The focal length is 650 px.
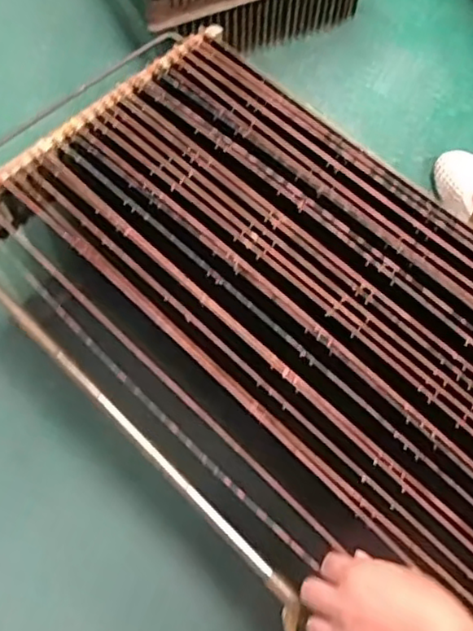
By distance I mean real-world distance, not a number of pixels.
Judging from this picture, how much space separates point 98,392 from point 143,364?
8.2 cm

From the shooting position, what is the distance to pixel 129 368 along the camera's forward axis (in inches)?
21.97

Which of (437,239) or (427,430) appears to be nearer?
(427,430)

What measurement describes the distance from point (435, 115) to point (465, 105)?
0.053 meters

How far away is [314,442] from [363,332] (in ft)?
0.339

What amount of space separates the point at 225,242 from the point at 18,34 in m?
0.611

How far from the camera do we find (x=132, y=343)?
1.862ft

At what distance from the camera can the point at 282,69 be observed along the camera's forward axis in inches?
37.60

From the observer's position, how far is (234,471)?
1.762 feet

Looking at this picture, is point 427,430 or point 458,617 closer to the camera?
point 458,617

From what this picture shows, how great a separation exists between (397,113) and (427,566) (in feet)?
2.211

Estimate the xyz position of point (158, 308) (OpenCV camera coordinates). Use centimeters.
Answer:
(-6.8, -1.0, 57.8)

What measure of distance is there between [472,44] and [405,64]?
0.419ft

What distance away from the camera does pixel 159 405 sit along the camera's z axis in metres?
0.549

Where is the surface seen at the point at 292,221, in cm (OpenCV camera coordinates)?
(5.4, -9.2, 61.0)

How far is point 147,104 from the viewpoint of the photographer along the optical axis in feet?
2.140

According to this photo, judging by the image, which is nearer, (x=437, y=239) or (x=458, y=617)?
(x=458, y=617)

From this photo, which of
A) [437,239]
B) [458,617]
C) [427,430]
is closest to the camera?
[458,617]

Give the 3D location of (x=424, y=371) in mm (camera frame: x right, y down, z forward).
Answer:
(162, 44, 565)

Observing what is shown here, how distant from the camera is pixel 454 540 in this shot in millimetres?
523

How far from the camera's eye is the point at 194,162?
63.2 cm

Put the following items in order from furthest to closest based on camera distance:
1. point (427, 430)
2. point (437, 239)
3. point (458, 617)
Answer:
point (437, 239) > point (427, 430) > point (458, 617)

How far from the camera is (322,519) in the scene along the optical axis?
53.2 centimetres
